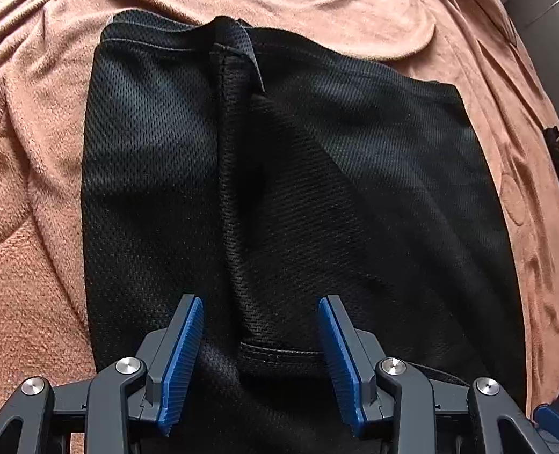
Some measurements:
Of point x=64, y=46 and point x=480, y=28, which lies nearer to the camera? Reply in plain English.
Closer: point x=64, y=46
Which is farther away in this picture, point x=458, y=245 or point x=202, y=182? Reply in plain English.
Point x=458, y=245 sits farther back.
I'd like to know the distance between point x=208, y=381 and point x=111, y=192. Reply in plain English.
Somewhere around 7.7 centimeters.
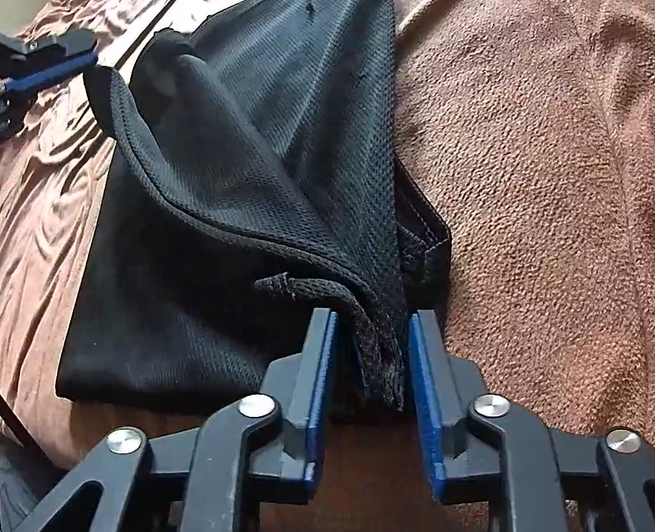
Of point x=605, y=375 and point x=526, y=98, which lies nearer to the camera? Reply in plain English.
Closer: point x=605, y=375
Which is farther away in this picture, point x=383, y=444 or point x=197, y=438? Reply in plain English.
Point x=383, y=444 sits farther back.
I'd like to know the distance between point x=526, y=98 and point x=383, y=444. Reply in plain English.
Somewhere around 14.7 centimeters.
